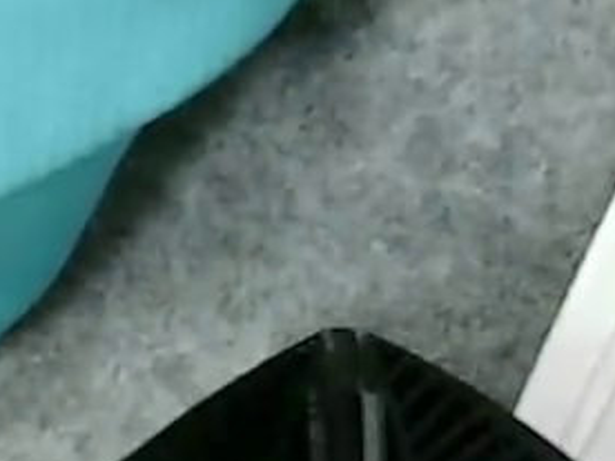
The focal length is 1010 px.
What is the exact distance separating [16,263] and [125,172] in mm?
21

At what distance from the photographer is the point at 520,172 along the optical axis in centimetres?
12.1

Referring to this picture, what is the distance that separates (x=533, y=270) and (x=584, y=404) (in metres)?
0.017

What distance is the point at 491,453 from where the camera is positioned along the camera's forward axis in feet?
0.335

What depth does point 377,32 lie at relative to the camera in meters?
0.118

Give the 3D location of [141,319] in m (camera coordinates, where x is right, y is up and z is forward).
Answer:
(-0.020, -0.011, 0.125)

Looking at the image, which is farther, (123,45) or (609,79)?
(609,79)

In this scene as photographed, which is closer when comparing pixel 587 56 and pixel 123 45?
pixel 123 45

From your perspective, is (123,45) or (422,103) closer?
(123,45)

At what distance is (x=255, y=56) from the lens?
0.119 meters

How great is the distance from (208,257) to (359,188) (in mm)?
20

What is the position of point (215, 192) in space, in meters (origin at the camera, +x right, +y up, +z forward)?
(-0.011, 0.005, 0.122)

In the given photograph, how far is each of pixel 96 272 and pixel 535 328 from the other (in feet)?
0.176

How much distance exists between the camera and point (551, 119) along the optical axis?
0.120 metres

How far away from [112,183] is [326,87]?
2.8 centimetres

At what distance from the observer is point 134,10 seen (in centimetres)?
8.5

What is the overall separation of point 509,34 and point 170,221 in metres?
0.046

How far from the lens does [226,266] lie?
124 mm

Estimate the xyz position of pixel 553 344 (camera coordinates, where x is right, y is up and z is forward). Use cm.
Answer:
(2.9, -1.4, 11.9)

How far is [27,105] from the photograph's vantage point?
87mm

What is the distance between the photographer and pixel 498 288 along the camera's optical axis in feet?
0.402
